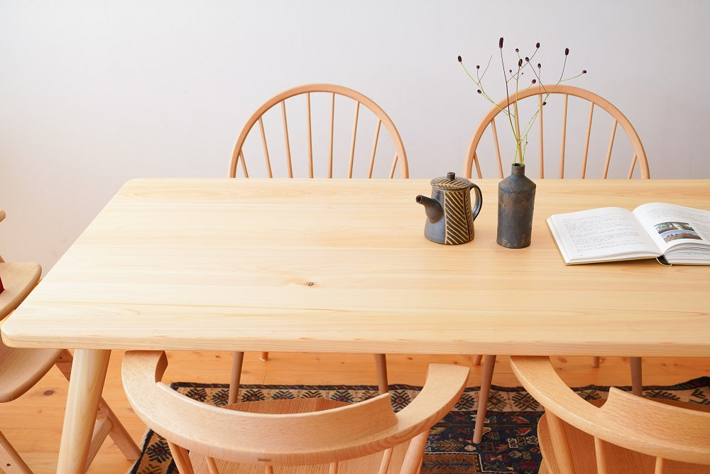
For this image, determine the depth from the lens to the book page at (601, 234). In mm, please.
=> 1859
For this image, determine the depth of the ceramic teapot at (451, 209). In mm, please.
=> 1844
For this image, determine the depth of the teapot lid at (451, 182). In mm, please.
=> 1836
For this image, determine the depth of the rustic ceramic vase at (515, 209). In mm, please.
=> 1818
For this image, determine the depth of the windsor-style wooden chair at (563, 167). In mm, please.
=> 2474
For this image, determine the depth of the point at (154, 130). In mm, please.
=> 2986
